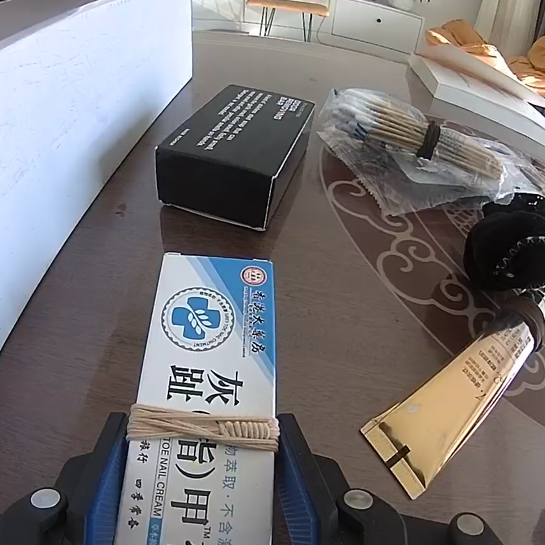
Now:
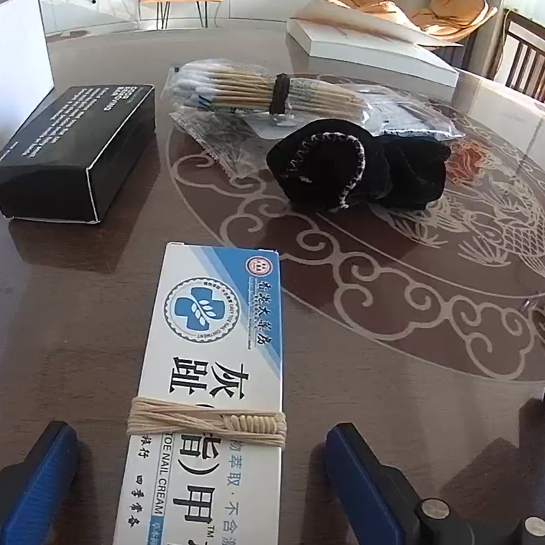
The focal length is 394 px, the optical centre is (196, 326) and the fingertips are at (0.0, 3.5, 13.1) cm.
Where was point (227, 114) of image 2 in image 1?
[377, 147]
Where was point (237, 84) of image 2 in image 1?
[394, 121]
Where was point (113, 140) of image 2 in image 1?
[290, 153]
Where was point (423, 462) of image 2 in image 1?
[520, 506]
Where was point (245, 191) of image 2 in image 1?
[395, 229]
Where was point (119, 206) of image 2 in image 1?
[278, 217]
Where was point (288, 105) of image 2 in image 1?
[435, 153]
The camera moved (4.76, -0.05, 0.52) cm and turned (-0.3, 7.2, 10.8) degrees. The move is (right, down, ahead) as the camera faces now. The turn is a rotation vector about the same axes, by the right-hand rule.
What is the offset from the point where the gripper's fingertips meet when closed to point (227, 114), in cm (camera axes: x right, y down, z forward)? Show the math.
Match in image 1: (377, 147)
Lens distortion: too large to triangulate
Depth by eye ≈ 23.1 cm
Right of the camera ≈ 2.1 cm
Down from the camera ≈ -14.0 cm
From the fingertips = (right, down, depth) - fingertips = (2.1, -14.0, 23.1) - (0.0, 3.5, 13.1) = (2.1, -17.5, 10.0) cm
Between the fingers? no
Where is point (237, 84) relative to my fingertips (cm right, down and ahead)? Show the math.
Match in image 1: (394, 121)
Lens distortion: too large to triangulate
Depth by eye ≈ 21.0 cm
Right of the camera ≈ 2.5 cm
Down from the camera ≈ -15.1 cm
From the fingertips = (right, down, depth) - fingertips = (2.5, -15.1, 21.0) - (0.0, 3.5, 13.1) = (2.5, -18.6, 7.9) cm
Between the fingers? no
